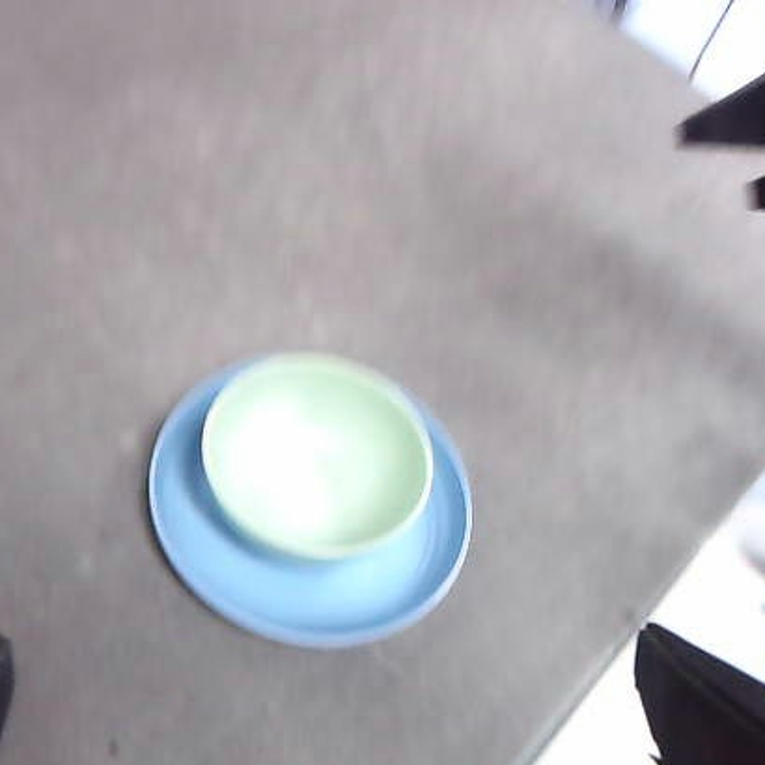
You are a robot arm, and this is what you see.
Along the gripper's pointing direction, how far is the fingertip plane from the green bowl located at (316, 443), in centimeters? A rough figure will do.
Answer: 42 centimeters
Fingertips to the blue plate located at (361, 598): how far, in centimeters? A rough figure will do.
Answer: 39 centimeters
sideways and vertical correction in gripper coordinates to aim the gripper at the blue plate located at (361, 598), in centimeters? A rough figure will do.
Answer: right: 2 centimeters; down: 19 centimeters
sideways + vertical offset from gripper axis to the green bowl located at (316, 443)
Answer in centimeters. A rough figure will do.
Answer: left: 1 centimeter, down: 12 centimeters
